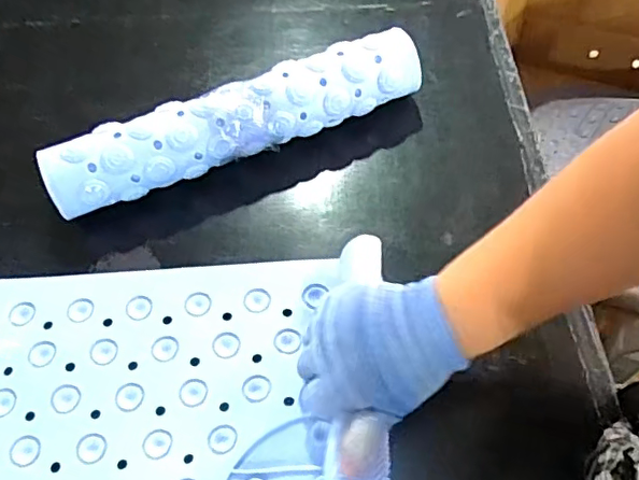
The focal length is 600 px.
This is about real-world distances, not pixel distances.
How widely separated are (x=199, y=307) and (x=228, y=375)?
2.58 inches

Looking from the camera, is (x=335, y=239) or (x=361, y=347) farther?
(x=335, y=239)

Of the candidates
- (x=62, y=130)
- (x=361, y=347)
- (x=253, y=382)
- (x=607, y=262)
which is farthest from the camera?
(x=62, y=130)

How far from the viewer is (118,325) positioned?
19.51 inches

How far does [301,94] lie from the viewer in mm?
546

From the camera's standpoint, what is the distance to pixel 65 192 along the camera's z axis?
521mm

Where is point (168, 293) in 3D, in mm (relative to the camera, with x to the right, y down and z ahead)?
(-128, 45, 510)

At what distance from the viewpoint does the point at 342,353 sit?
407 mm

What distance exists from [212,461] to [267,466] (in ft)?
0.131

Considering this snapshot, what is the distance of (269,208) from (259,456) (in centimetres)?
22.1

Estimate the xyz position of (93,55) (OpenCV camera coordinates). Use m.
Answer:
(-0.254, -0.207, 0.676)

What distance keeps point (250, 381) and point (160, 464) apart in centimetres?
8.6

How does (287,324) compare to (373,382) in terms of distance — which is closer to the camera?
(373,382)

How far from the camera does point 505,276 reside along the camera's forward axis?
1.269 ft

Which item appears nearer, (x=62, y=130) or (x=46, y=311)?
(x=46, y=311)

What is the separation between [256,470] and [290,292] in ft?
0.474

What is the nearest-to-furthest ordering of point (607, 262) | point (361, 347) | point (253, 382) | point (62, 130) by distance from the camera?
point (607, 262) < point (361, 347) < point (253, 382) < point (62, 130)

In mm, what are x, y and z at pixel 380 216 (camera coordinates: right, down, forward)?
(55, -21, 550)

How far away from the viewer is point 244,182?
0.603 m

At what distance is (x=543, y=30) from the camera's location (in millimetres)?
1372

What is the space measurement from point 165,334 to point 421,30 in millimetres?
431

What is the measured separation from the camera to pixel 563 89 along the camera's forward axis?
149.8 cm

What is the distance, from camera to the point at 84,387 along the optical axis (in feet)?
1.540
